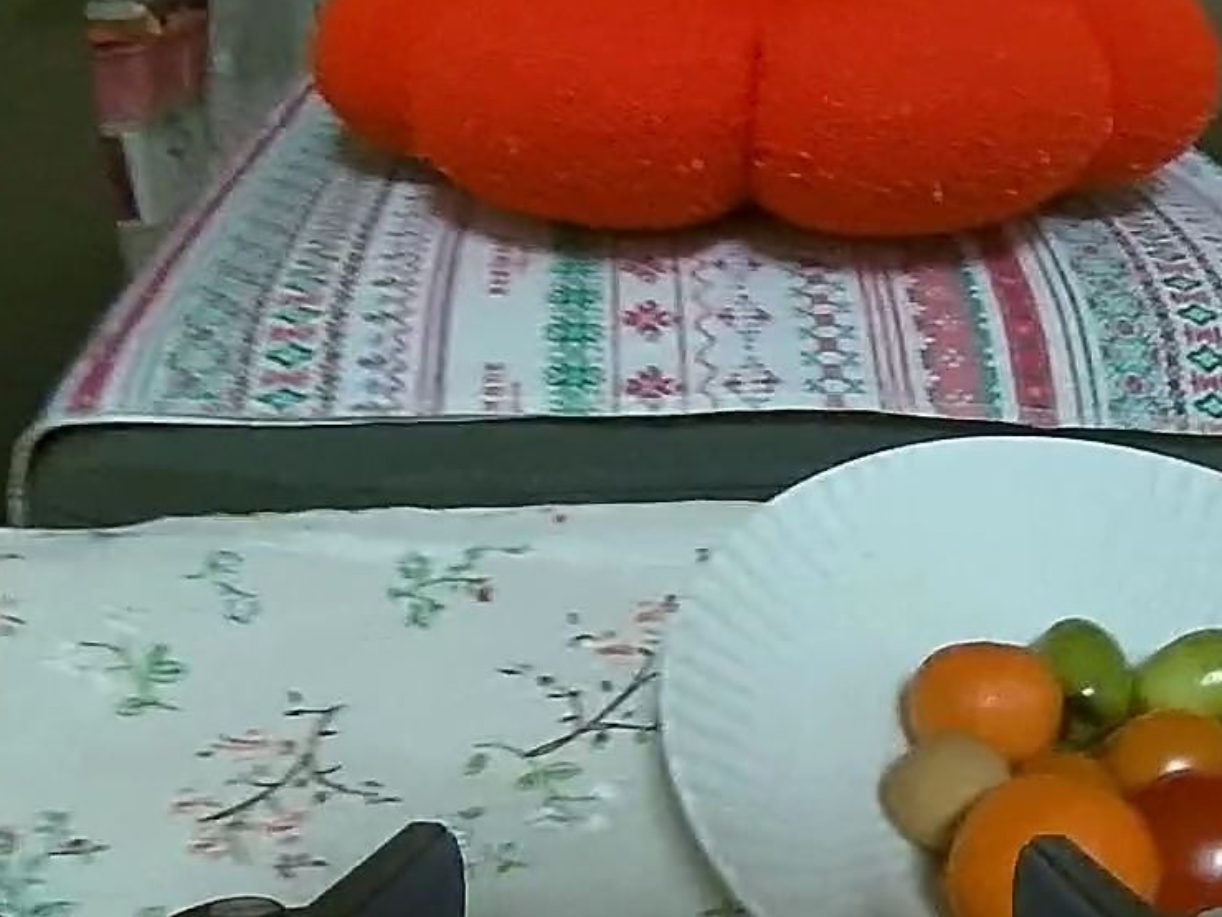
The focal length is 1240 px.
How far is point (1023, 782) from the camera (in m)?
0.239
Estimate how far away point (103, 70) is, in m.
1.362
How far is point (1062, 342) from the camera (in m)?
0.405
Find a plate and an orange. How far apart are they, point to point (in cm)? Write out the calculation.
Plate: at (806, 620), depth ≈ 31.2 cm
Orange: at (999, 694), depth ≈ 27.9 cm
Gap across the image ≈ 4.6 cm
Depth gap = 31.2 - 27.9 = 3.3 cm
Total distance = √(gap across the image² + depth gap²) = √(4.6² + 3.3²) = 5.7 cm
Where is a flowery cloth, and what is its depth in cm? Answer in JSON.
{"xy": [81, 739], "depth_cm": 28.8}
